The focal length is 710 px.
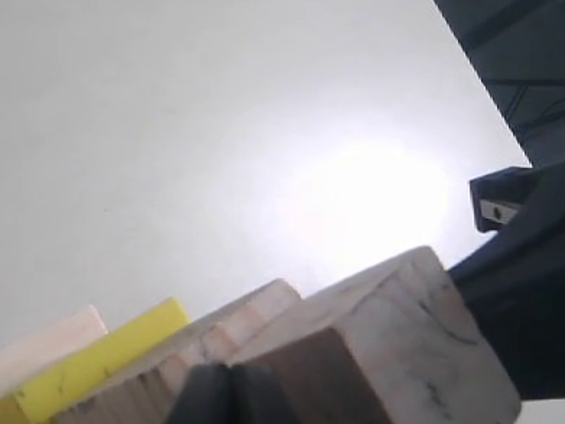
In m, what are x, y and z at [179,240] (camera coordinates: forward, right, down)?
(0.415, -0.060, 0.017)

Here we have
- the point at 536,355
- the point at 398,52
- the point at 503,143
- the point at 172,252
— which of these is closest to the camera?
the point at 536,355

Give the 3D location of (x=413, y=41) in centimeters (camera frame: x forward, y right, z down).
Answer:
(75.3, 13.4, -17.6)

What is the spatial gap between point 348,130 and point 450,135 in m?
0.168

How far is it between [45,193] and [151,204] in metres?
0.067

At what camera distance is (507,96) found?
8.829 ft

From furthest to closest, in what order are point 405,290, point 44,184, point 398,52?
1. point 398,52
2. point 44,184
3. point 405,290

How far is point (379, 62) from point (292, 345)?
1.935 feet

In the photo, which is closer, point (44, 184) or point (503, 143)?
point (44, 184)

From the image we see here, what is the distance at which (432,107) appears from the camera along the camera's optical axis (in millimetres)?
722

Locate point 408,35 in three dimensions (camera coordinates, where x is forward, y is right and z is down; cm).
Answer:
(75.1, 12.8, -18.1)

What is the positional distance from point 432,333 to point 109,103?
0.329 meters

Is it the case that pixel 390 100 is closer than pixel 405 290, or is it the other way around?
pixel 405 290

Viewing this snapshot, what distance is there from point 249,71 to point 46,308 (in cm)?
26.3

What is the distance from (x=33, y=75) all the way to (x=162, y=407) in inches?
11.68

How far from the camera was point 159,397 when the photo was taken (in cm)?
14.1

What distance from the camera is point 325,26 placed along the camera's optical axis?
0.640 meters

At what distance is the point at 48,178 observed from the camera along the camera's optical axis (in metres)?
0.368

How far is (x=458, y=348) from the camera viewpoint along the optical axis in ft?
0.441

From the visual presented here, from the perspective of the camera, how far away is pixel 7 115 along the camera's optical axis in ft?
1.203

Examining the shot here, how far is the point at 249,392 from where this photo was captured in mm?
102

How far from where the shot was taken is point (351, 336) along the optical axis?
4.58 inches

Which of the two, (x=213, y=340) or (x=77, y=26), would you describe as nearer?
(x=213, y=340)
